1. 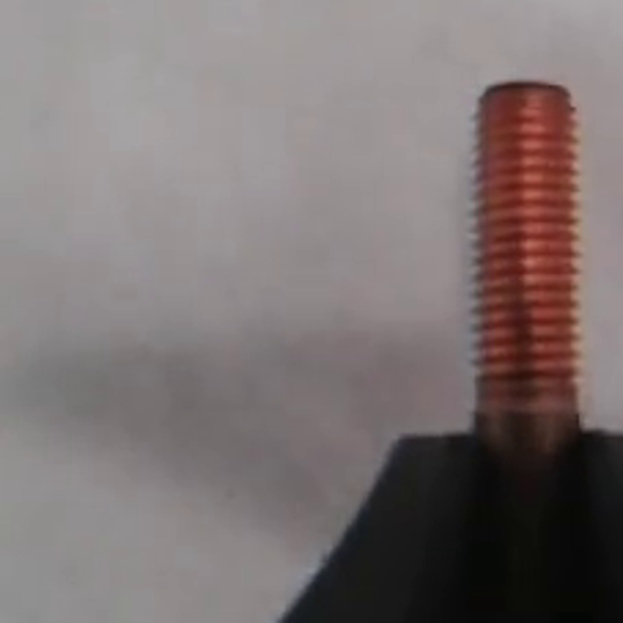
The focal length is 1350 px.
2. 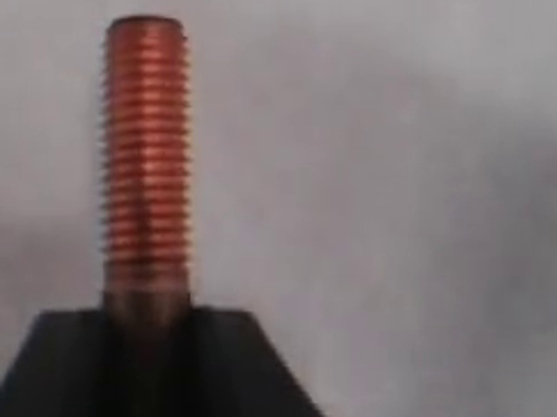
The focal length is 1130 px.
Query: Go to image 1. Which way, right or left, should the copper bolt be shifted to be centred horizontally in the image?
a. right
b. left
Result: b
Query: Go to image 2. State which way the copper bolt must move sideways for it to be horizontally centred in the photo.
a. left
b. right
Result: b
